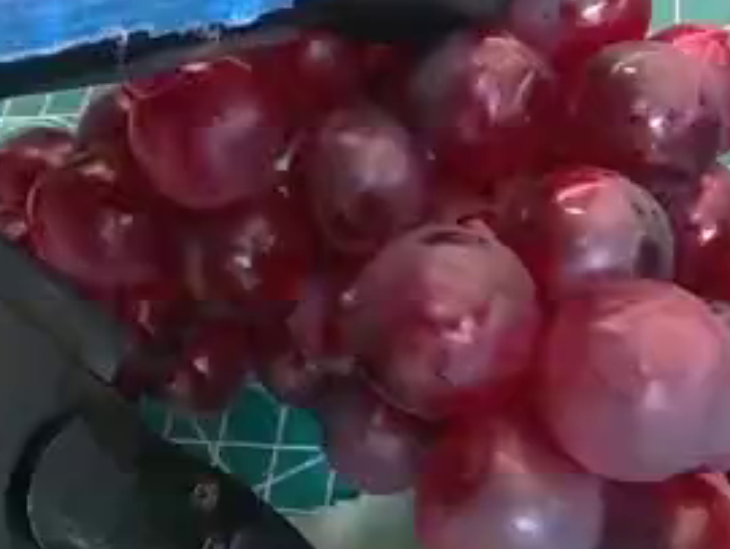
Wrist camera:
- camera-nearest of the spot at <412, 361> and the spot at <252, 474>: spot at <412, 361>
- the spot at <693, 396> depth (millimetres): 89
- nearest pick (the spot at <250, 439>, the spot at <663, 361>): spot at <663, 361>
